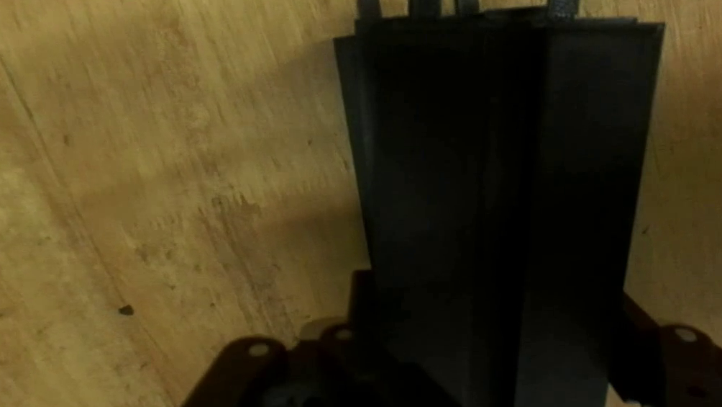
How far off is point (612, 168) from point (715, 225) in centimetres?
12.8

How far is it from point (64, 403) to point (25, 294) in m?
0.058

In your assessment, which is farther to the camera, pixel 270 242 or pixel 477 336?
pixel 270 242

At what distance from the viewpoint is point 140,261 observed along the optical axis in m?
0.233

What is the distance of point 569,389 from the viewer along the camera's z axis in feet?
0.450

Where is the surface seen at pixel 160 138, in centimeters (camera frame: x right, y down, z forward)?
(-8.0, -2.6, 21.7)

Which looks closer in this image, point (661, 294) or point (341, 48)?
point (341, 48)

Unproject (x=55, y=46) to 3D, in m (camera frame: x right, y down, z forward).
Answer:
(-0.116, -0.059, 0.209)

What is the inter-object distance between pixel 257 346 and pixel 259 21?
0.134 metres

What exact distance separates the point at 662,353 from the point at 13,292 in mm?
255

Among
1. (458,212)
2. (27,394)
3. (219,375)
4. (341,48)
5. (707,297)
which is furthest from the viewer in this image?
(27,394)

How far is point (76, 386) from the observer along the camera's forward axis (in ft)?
0.828

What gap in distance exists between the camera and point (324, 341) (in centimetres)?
11.8

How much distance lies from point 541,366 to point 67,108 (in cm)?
19.8

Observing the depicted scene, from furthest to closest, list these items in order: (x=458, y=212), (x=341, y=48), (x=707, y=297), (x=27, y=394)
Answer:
1. (x=27, y=394)
2. (x=707, y=297)
3. (x=341, y=48)
4. (x=458, y=212)

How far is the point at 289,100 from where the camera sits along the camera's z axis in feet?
0.686

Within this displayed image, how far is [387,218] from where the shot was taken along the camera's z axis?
136 mm

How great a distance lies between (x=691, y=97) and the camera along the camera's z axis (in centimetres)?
19.9

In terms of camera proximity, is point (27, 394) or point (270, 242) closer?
point (270, 242)

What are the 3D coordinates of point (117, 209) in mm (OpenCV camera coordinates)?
(-102, 3, 226)

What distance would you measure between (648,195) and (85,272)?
24.1 centimetres

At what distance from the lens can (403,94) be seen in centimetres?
12.8

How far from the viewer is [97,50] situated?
0.683 feet
